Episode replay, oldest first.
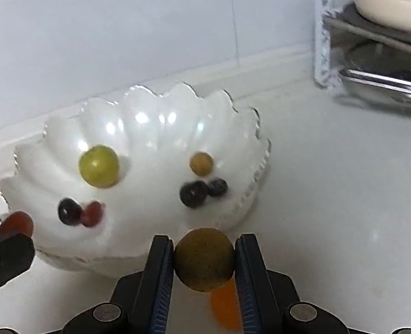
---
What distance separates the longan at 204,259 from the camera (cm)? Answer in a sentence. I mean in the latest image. It's roughly 11.4 cm from the lens.
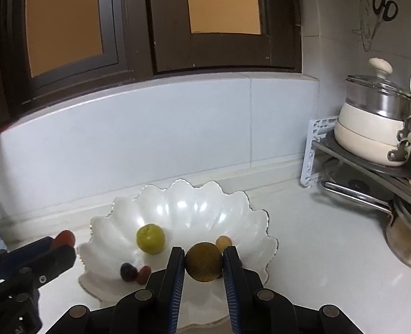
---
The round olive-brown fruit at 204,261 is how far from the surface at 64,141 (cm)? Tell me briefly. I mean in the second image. roughly 36.6 cm
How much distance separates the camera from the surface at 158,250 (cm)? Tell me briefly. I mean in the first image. 11.1 cm.
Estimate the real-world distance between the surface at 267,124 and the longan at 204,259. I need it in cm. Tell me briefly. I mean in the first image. About 39.0 cm apart.
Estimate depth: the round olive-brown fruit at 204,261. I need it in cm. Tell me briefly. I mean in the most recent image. Depth: 10.8 cm.
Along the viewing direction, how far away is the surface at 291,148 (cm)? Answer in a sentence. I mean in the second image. It's about 50.5 cm away.
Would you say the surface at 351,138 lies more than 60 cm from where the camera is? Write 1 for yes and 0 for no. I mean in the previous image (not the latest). 0
